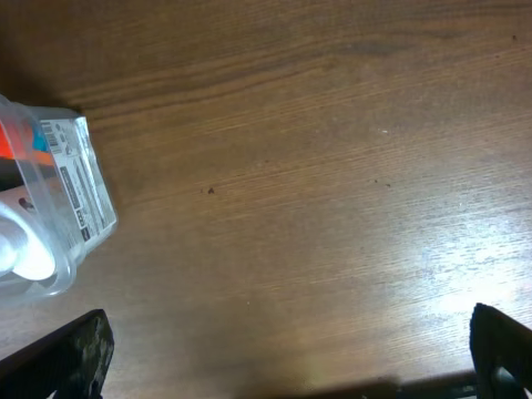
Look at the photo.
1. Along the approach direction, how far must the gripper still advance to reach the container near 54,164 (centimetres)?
15.6 centimetres more.
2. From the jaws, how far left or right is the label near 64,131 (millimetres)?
About 160 millimetres left, I think.
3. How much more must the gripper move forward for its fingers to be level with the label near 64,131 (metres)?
0.191 metres forward.
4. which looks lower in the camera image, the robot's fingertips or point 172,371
Point 172,371 is lower in the camera image.
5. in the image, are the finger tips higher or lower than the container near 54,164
The finger tips are lower in the image.
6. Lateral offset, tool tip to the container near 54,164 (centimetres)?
I'd say 15.1 centimetres left.
